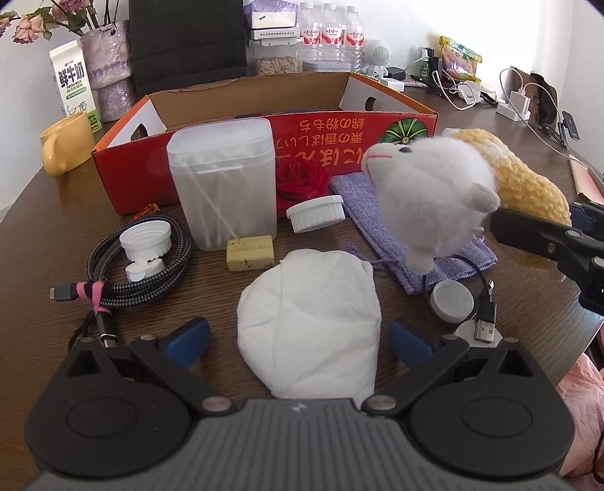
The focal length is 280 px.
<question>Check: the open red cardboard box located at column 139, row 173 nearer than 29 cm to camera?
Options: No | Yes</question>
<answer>Yes</answer>
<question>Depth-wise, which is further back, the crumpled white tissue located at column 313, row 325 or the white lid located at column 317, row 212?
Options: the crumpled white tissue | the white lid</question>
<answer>the white lid</answer>
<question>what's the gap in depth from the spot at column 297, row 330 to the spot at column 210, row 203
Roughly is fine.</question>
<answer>3 cm.</answer>
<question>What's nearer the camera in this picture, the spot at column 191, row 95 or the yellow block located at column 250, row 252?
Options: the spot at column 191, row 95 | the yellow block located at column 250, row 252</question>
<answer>the yellow block located at column 250, row 252</answer>
